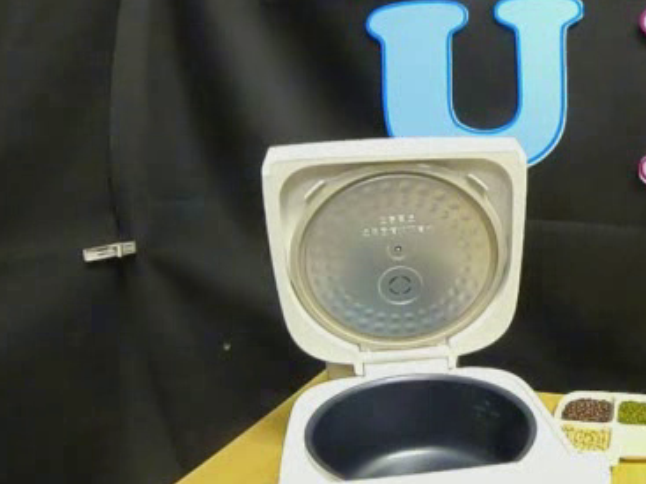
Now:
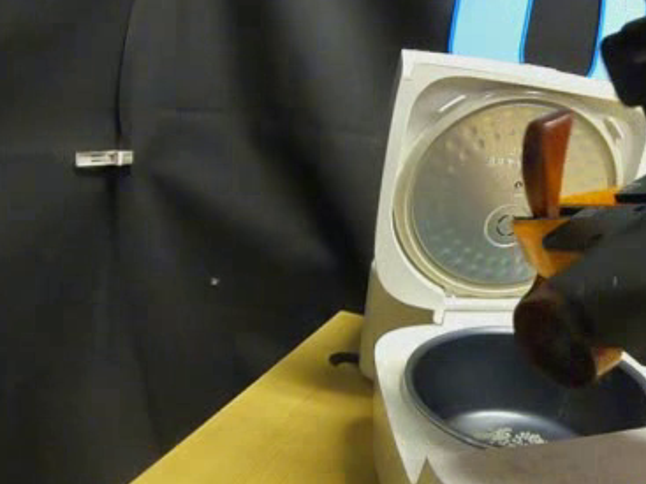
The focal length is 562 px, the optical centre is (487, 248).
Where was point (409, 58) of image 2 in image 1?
[270, 156]
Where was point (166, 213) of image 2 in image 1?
[173, 293]
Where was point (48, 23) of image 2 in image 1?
[36, 139]
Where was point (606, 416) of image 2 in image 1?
[515, 454]
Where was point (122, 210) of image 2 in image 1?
[133, 295]
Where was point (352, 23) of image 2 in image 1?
[300, 101]
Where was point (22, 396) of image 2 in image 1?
[67, 459]
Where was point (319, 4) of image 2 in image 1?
[264, 87]
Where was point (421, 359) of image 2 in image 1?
[326, 412]
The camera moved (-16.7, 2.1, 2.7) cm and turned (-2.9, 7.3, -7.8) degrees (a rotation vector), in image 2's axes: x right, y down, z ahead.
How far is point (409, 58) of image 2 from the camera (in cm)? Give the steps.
Same point in image 1: (270, 156)
Lens distortion: too large to triangulate
Depth by eye ≈ 38.8 cm
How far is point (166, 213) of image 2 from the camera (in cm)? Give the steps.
Same point in image 1: (173, 293)
Lens distortion: too large to triangulate
Depth by eye ≈ 80.1 cm
